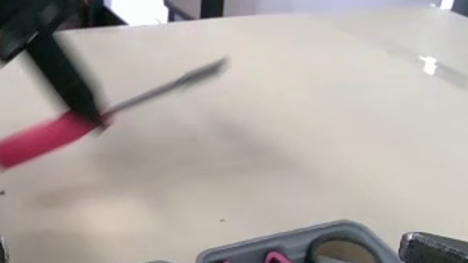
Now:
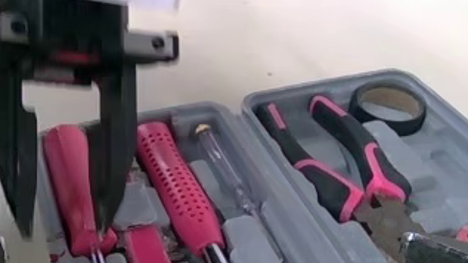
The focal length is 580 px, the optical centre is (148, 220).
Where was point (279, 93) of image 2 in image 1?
[233, 249]
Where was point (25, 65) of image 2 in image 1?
out of view
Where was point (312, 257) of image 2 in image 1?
out of view
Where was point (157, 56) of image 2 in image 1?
moved
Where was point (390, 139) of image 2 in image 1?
out of view
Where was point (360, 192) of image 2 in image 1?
out of view
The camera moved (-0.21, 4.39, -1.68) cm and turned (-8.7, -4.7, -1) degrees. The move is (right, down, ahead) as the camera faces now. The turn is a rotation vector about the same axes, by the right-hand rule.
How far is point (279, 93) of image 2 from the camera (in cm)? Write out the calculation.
In image 1: (233, 249)
Lens distortion: small
Without the rotation = (233, 249) rotated by (8.7, 4.7, 1) degrees = (283, 162)
Disparity in y = 162 − 93 = 69 px
Pixels from centre = 162 − 220 = -58 px
Depth = (focal length × move down − pixels from centre × move ahead) ÷ disparity = (580 × 4.39 − (-58) × (-1.68)) ÷ 69 = (2546.2 − 97.44) ÷ 69 = 2448.76 ÷ 69 = 35.5 cm
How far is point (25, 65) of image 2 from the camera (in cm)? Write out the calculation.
In image 1: out of view, so can't triangulate
Depth ≈ 23.4 cm
